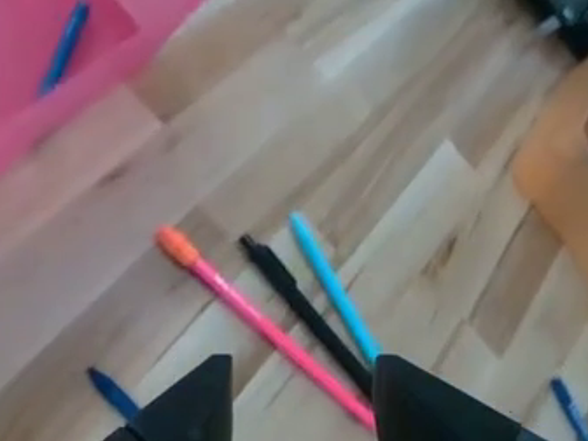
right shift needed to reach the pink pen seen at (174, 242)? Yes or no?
No

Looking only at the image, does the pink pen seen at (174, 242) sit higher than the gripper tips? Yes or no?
Yes

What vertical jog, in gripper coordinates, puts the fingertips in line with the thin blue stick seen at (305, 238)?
1.4 inches down

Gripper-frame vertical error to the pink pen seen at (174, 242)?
1.0 inches down

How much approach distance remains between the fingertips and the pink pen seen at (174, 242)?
~7.6 inches

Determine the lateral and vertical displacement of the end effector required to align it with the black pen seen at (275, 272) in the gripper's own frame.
0.1 inches left, then 1.9 inches down

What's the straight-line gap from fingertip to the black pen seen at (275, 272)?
~8.5 inches

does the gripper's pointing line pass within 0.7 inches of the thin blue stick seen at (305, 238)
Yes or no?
No

